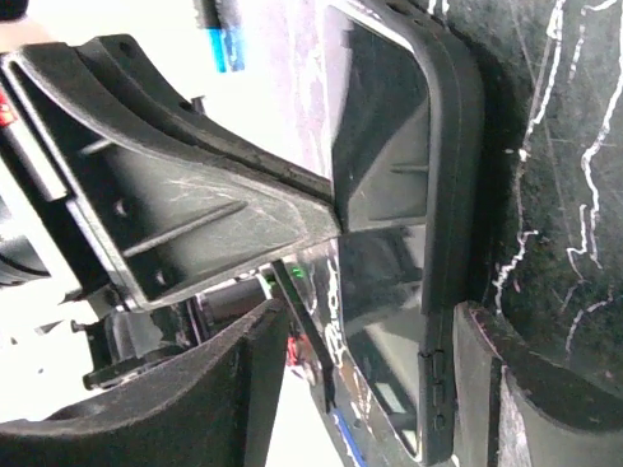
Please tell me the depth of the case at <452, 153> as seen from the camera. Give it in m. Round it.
0.13 metres
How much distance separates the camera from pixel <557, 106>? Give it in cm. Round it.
11 centimetres
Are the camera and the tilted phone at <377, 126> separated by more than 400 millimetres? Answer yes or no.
no
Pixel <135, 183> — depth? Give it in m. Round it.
0.21 metres
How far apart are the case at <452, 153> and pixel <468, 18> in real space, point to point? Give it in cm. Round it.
3 centimetres
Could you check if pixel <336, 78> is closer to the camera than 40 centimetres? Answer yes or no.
yes
